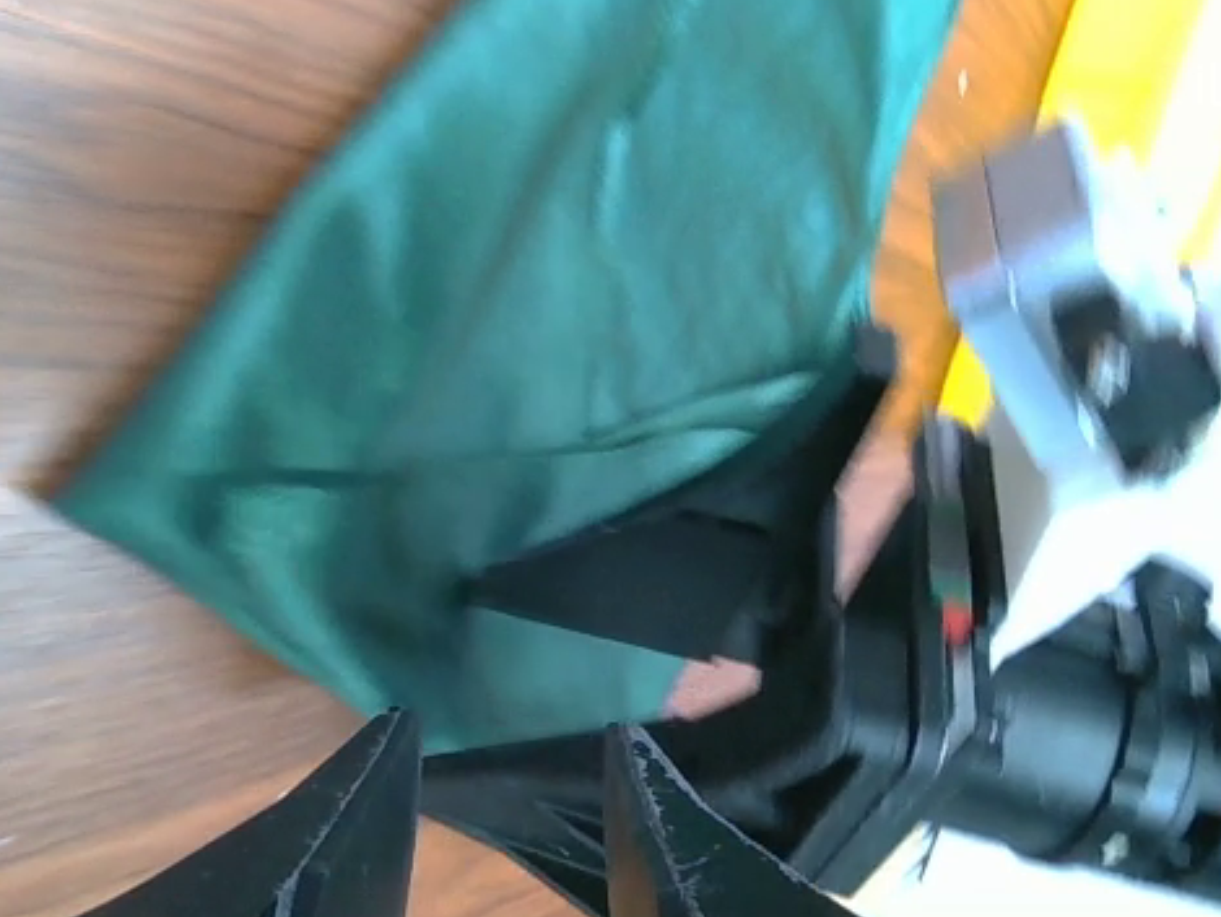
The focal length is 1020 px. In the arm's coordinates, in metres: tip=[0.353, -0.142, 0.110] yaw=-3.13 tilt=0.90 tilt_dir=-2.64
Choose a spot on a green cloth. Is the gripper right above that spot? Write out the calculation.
Green cloth: at (575, 263)
Going straight down, the gripper lands at: (165, 543)
Offset right in the picture ≈ 0.125 m
Offset up in the picture ≈ 0.040 m
Picture right, in the arm's axes = (cos(yaw), sin(yaw)) = (cos(-3.13), sin(-3.13)) = (-1.000, -0.012)
Picture up, in the arm's axes = (-sin(yaw), cos(yaw)) = (0.012, -1.000)
Move = offset right * picture right + offset up * picture up = 0.125 * (-1.000, -0.012) + 0.040 * (0.012, -1.000) = (-0.125, -0.042) m
Goal = tip + move = (0.353, -0.142) + (-0.125, -0.042) = (0.228, -0.184) m
Length of the move = sqrt((-0.125)^2 + (-0.042)^2) = 0.132 m
Lined up (within 0.02 m)? 0.132 >= 0.02, so no
